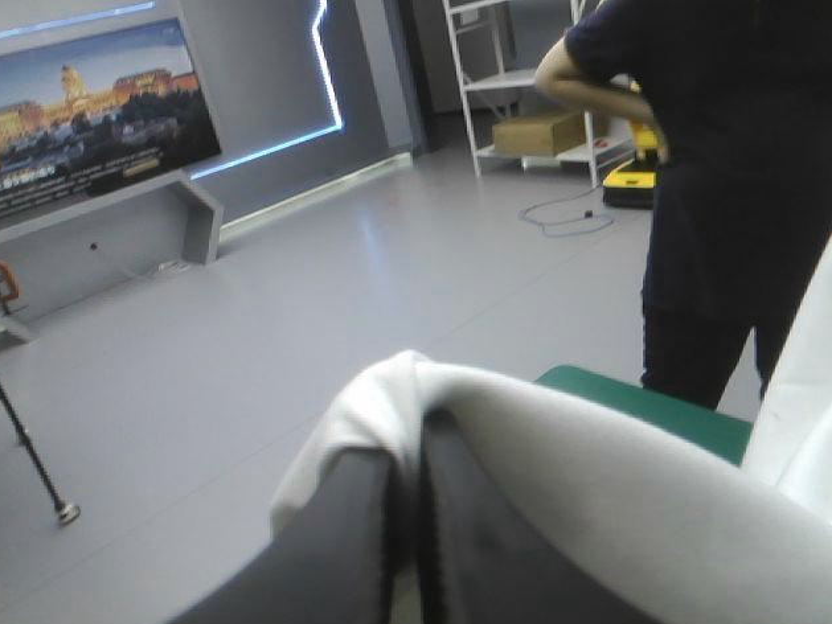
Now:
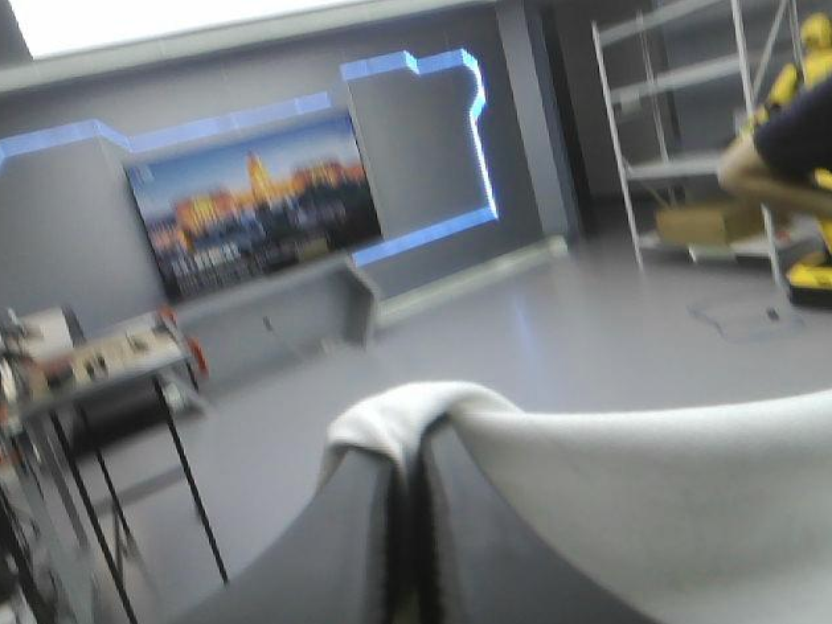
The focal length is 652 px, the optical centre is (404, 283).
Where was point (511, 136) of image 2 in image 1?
[352, 44]
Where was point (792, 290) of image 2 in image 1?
[605, 191]
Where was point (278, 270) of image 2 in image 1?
[102, 188]
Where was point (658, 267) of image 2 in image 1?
[493, 176]
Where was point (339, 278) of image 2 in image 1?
[174, 195]
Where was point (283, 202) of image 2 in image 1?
[105, 115]
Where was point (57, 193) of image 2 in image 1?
out of view
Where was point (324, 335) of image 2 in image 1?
[160, 253]
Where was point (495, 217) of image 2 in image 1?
[340, 130]
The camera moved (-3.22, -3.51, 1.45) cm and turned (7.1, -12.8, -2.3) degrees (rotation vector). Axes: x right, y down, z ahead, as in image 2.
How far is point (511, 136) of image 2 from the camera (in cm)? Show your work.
Match in image 1: (352, 44)
Lens distortion: small
With the camera's turn undone = (352, 44) rotated by (-7.1, 12.8, 2.3) degrees = (506, 132)
Parallax in x = 506 - 511 = -5 px, too small to triangulate
Depth by eye ≈ 547.8 cm
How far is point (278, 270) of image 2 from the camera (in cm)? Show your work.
Match in image 1: (102, 188)
Lens distortion: small
With the camera's turn undone = (102, 188) rotated by (-7.1, 12.8, 2.3) degrees = (269, 265)
Parallax in x = 269 - 278 = -9 px, too small to triangulate
Depth by eye ≈ 473.9 cm
